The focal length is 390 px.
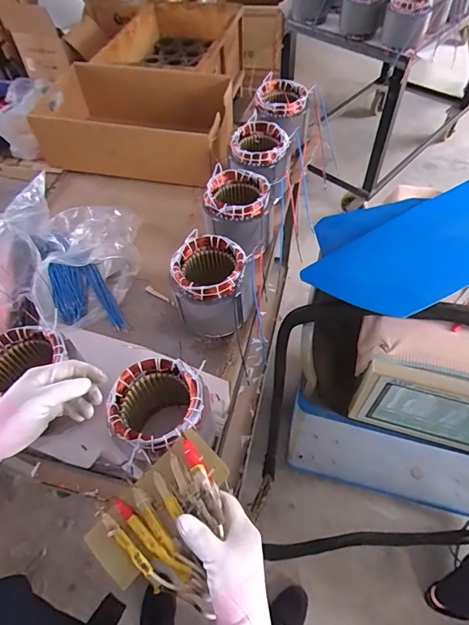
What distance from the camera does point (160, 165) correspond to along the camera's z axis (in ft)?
3.893

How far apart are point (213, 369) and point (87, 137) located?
79.3cm

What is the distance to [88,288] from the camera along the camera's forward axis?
93.5 centimetres

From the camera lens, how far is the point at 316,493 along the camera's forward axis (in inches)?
55.77

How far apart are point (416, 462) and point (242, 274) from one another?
0.977 metres

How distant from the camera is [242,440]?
52.50 inches

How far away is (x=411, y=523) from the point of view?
1341mm

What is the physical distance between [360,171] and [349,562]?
91.10 inches

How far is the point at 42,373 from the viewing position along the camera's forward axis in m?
0.494

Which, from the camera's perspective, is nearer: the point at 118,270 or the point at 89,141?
the point at 118,270

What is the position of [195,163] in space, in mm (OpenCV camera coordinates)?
(-120, -461, 1207)

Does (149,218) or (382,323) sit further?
(149,218)

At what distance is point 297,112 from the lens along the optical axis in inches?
43.14

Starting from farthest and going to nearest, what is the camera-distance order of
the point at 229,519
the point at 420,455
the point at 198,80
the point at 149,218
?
the point at 198,80, the point at 420,455, the point at 149,218, the point at 229,519

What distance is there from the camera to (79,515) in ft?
4.610

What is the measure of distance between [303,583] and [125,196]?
4.358 ft

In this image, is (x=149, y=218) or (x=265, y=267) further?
(x=149, y=218)

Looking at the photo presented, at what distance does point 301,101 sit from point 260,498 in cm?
101.3

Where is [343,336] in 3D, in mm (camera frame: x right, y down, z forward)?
(312, 67, 1114)

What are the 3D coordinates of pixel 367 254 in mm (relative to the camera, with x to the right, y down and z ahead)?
(297, -130, 872)

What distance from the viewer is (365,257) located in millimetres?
871

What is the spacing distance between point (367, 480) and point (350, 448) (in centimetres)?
12.3

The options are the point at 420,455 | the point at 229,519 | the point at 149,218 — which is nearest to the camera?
the point at 229,519
